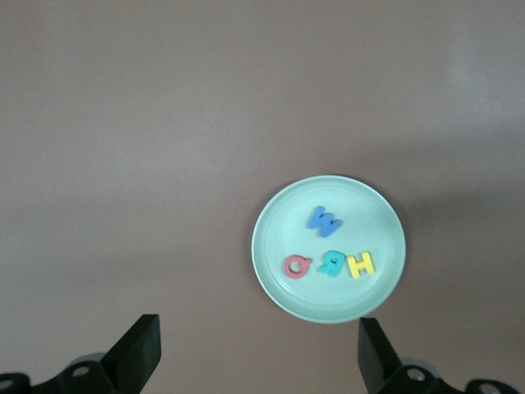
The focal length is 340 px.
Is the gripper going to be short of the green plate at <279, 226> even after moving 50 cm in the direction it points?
Nope.

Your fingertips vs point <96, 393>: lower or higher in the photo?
Higher.

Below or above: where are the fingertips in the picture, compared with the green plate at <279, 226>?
Below.

